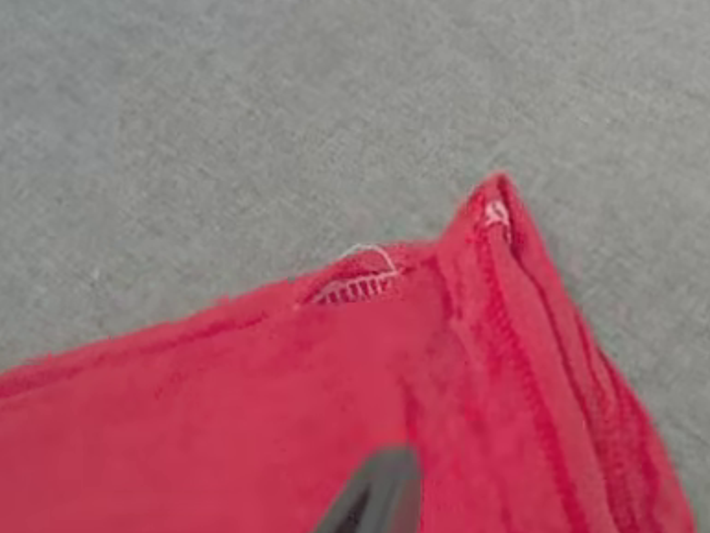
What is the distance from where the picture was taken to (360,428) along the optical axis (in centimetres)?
21.3

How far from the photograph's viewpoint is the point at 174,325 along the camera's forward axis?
0.795 ft

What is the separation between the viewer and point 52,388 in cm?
24.0

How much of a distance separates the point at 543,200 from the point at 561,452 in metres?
0.080

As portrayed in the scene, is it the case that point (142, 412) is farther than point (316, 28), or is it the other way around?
point (316, 28)

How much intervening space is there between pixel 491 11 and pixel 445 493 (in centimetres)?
16.4

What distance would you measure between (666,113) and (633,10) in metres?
0.048

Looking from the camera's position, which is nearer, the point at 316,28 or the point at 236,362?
the point at 236,362

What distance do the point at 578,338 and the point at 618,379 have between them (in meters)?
0.014

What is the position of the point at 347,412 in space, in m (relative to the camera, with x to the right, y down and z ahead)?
(-0.002, 0.034, 0.216)

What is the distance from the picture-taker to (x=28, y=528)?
21.9 cm

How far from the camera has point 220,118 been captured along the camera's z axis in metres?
0.287

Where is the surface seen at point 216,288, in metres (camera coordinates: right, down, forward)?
(-0.034, 0.006, 0.251)

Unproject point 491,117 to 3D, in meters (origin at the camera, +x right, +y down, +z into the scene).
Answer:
(0.039, -0.043, 0.269)

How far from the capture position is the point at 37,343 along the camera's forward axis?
0.838 ft

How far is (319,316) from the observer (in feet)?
0.763

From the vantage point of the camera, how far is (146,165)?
0.282 m

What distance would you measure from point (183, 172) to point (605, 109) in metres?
0.120

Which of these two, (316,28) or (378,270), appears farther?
(316,28)

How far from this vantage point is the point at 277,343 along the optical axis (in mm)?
232

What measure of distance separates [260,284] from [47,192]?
0.241 feet
